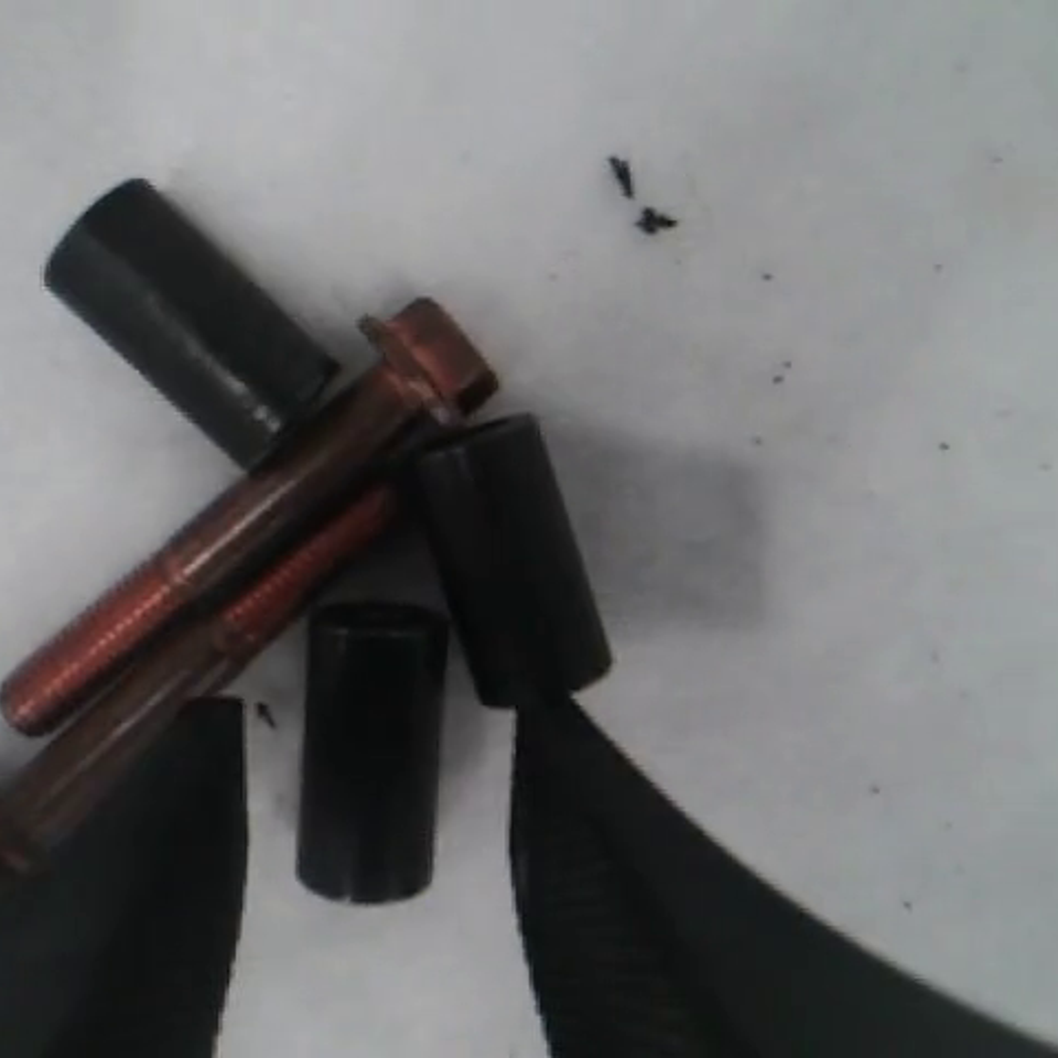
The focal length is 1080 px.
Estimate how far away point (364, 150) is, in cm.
14.0
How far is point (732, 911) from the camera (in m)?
0.076
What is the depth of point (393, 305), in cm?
14.2
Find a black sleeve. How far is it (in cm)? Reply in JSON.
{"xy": [373, 741], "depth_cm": 13.1}
